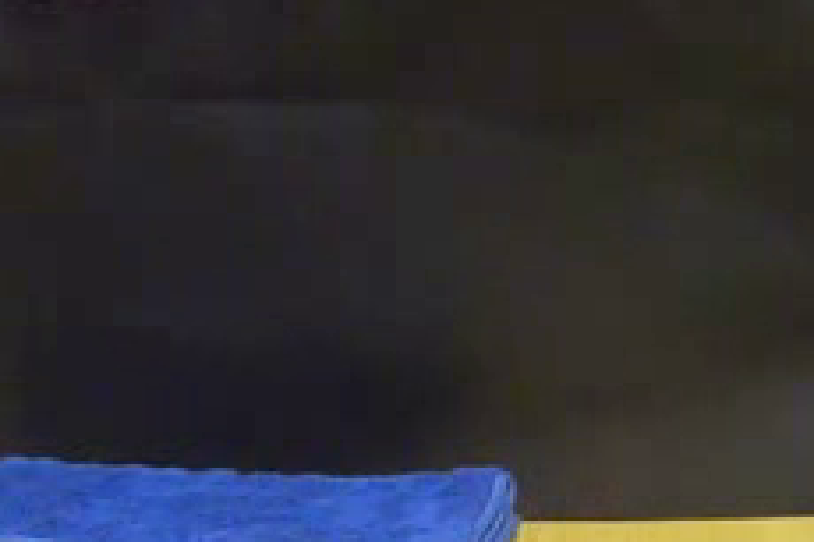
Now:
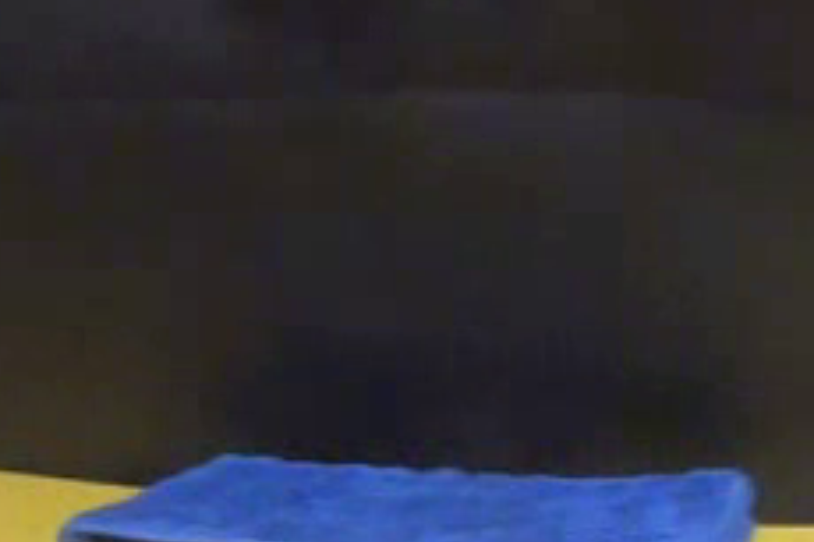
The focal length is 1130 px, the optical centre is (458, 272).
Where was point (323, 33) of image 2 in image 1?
[98, 43]
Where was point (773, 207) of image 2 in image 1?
[525, 214]
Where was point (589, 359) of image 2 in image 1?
[349, 363]
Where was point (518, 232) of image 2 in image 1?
[278, 239]
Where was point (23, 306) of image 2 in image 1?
out of view
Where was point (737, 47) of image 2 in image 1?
[492, 60]
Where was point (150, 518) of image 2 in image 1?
out of view
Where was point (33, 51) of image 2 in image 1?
out of view
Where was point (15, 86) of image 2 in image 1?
out of view
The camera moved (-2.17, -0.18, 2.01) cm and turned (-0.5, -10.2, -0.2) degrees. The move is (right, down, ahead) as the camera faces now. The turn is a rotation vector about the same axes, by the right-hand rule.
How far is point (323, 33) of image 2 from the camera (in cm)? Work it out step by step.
Match in image 1: (98, 43)
Lens distortion: too large to triangulate
Estimated depth ≈ 64.5 cm
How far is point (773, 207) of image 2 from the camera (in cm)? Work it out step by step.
Match in image 1: (525, 214)
Lens distortion: too large to triangulate
Estimated depth ≈ 60.1 cm
